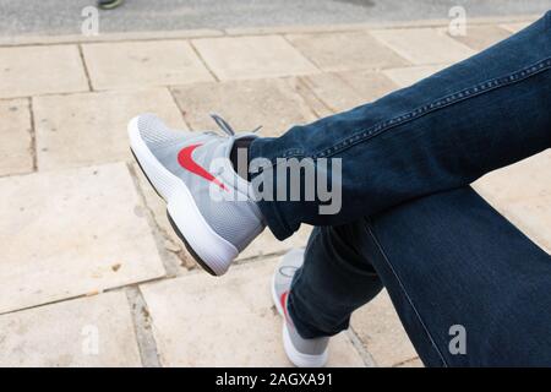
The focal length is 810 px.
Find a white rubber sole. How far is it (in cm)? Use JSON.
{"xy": [183, 210], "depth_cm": 131.8}
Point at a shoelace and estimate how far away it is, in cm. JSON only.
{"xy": [227, 125], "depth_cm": 152.4}
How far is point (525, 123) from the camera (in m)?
1.126
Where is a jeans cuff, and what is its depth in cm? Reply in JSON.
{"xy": [269, 205], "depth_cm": 122.0}
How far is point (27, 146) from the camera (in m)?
1.992
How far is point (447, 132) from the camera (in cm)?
113.7
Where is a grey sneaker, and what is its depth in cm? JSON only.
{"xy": [198, 189], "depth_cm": 133.0}
